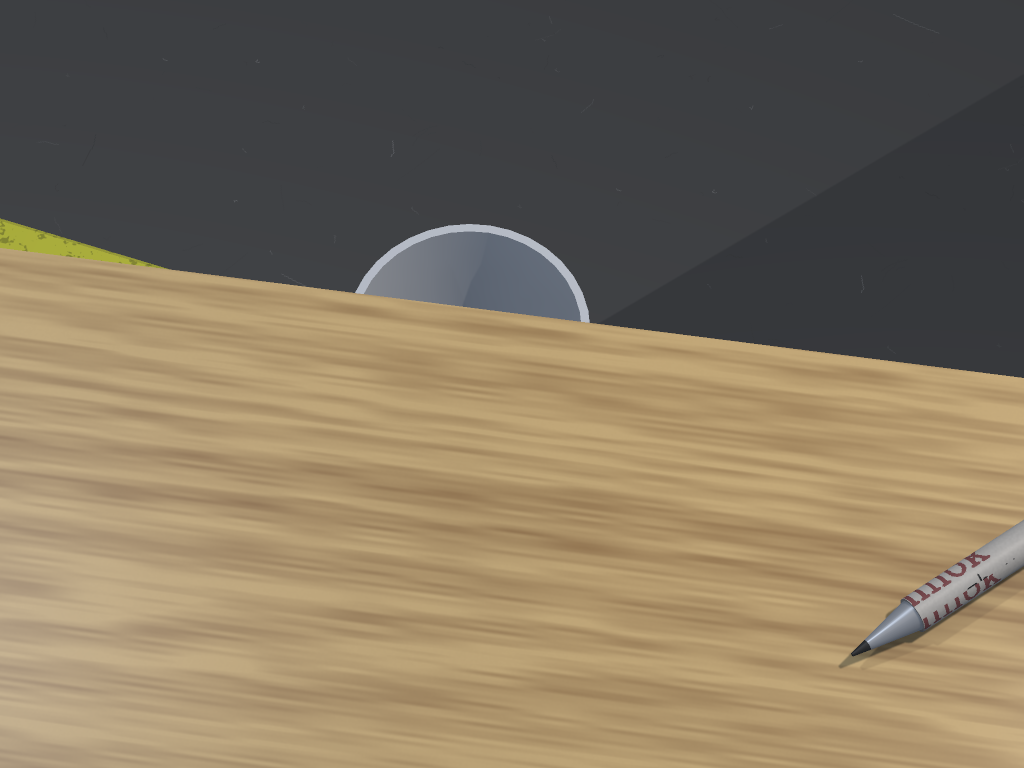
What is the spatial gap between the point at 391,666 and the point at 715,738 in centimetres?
8.7

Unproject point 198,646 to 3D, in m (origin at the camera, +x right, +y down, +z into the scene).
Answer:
(-0.083, 0.069, 0.672)

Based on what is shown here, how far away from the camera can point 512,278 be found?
3.031ft

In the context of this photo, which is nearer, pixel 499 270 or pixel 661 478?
pixel 661 478

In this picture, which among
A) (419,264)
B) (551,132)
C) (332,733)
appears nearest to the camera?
(332,733)

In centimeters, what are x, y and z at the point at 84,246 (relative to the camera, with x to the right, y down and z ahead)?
(-17.0, -5.5, 101.4)

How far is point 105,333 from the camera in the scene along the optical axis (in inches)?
28.11

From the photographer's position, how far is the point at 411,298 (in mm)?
928

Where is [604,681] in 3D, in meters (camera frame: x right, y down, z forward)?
(0.024, 0.078, 0.666)

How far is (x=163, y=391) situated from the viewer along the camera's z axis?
706mm

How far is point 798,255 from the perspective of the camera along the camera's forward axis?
5.728 ft

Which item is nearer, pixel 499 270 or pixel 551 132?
pixel 499 270

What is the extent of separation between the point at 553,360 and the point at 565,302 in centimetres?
19.8

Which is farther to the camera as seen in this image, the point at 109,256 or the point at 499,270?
the point at 109,256

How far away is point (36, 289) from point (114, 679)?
0.12 meters

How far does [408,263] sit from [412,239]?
0.033 ft

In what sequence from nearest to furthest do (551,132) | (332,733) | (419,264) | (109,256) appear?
(332,733), (419,264), (109,256), (551,132)

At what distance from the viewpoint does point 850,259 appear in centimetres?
174.4

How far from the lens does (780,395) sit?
2.309 ft

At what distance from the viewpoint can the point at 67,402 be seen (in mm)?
704

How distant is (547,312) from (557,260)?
0.03m

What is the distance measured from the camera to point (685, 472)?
69.3cm

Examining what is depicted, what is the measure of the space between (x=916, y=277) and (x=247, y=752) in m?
1.15
